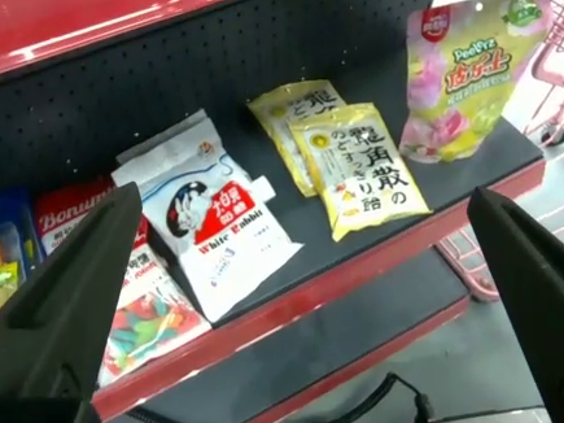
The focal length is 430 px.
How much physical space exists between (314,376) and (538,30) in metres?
0.67

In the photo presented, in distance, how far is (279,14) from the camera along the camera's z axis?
563 mm

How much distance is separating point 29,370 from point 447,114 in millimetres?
544

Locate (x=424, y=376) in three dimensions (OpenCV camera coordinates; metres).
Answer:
(0.310, 0.361, 0.927)

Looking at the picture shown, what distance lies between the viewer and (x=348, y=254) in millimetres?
519

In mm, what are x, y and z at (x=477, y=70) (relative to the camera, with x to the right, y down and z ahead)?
(229, -165, 507)

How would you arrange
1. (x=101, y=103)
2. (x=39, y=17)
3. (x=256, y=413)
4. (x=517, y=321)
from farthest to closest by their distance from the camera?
(x=256, y=413) > (x=101, y=103) > (x=39, y=17) > (x=517, y=321)

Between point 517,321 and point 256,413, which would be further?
point 256,413

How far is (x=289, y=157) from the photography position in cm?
58.0

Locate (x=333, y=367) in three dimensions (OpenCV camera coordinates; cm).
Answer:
(10.2, 31.0, 84.1)

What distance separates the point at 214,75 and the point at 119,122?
0.14 metres

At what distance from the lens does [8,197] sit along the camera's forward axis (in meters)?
0.53

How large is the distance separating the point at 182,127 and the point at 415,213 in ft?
1.09

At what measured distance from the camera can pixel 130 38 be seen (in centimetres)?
49.3

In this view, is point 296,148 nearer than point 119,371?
No

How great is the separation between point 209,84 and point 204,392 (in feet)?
1.84

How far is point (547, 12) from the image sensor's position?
1.591ft

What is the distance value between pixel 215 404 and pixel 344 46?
2.185ft

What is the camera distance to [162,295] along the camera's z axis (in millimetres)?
468

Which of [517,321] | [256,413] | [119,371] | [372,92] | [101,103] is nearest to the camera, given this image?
[517,321]

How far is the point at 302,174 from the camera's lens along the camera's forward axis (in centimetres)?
56.8

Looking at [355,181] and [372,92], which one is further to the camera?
[372,92]

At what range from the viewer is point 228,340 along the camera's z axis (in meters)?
0.48
